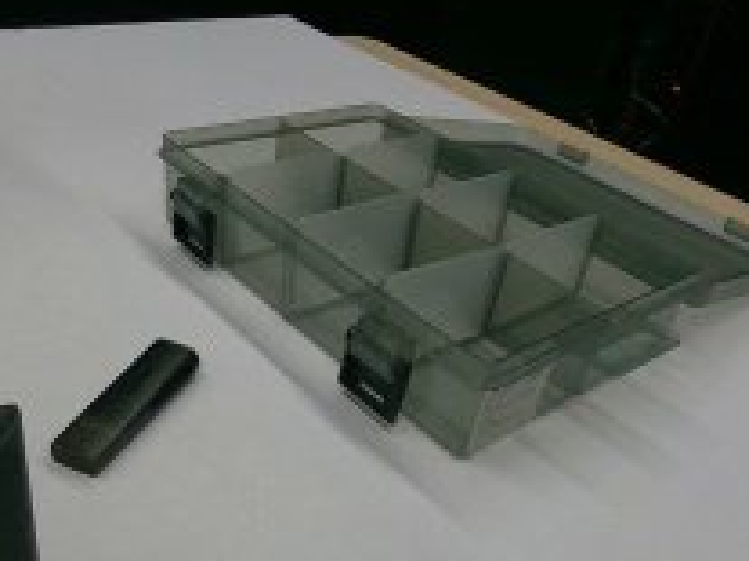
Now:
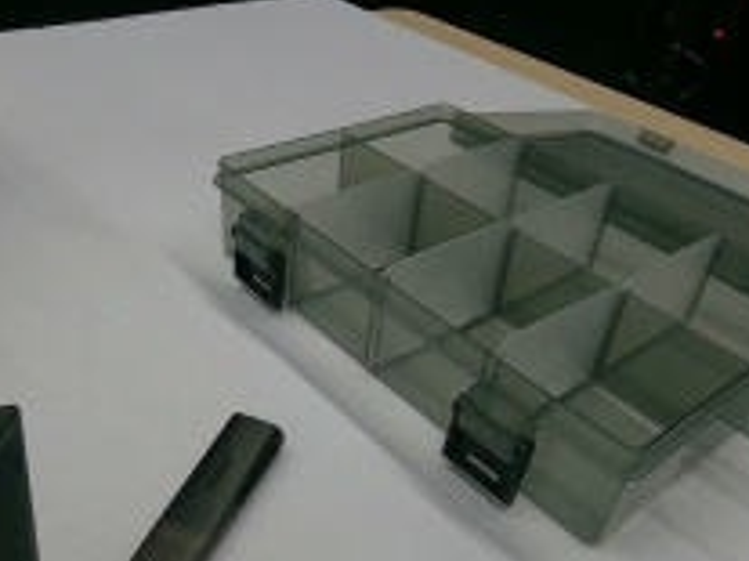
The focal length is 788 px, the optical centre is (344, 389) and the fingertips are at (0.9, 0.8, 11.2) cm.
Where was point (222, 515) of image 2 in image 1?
[137, 414]
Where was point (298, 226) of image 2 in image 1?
[228, 189]
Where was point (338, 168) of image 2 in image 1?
[274, 152]
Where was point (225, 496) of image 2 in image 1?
[141, 399]
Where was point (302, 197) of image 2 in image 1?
[233, 165]
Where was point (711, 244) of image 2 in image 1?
[590, 223]
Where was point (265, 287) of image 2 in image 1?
[200, 247]
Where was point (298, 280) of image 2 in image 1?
[228, 241]
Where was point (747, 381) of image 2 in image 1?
[598, 324]
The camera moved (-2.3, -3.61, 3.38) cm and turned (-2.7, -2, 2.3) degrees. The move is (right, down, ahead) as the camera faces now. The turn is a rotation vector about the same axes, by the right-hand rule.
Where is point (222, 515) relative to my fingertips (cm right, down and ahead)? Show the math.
Same point in image 1: (137, 414)
Lens distortion: small
Corrected for the turn = (137, 414) rotated by (2.7, 2, -2.3) degrees = (167, 384)
Parallax in y = 384 - 515 = -131 px
Pixels from centre = 384 - 389 = -5 px
Depth = (focal length × move down - pixels from centre × move ahead) / parallax = (788 × (-3.61) - (-5) × 3.38) / (-131) = (-2844.68 - (-16.9)) / (-131) = -2827.78 / (-131) = 21.6 cm
Right of the camera = (x - centre x) × depth / focal length = (222 - 344) × 21.6 / 788 = -3.3 cm
Down from the camera = (y - centre y) × depth / focal length = (515 - 389) × 21.6 / 788 = 3.5 cm
Offset = (right, down, depth) - fingertips = (-3.3, 3.5, 21.6) - (0.9, 0.8, 11.2) = (-4.2, 2.7, 10.4) cm
Would the fingertips close on that exact spot? no
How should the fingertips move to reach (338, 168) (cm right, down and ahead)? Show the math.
Same point in image 1: (274, 152)
Lens distortion: small
Corrected for the turn = (274, 152) rotated by (2.7, 2, -2.3) degrees = (290, 114)
Parallax in y = 114 - 168 = -54 px
Pixels from centre = 114 - 389 = -275 px
Depth = (focal length × move down - pixels from centre × move ahead) / parallax = (788 × (-3.61) - (-275) × 3.38) / (-54) = (-2844.68 - (-929.5)) / (-54) = -1915.18 / (-54) = 35.5 cm
Right of the camera = (x - centre x) × depth / focal length = (338 - 344) × 35.5 / 788 = -0.3 cm
Down from the camera = (y - centre y) × depth / focal length = (168 - 389) × 35.5 / 788 = -10.0 cm
Offset = (right, down, depth) - fingertips = (-0.3, -10.0, 35.5) - (0.9, 0.8, 11.2) = (-1.2, -10.8, 24.3) cm
Would the fingertips close on that exact spot? no
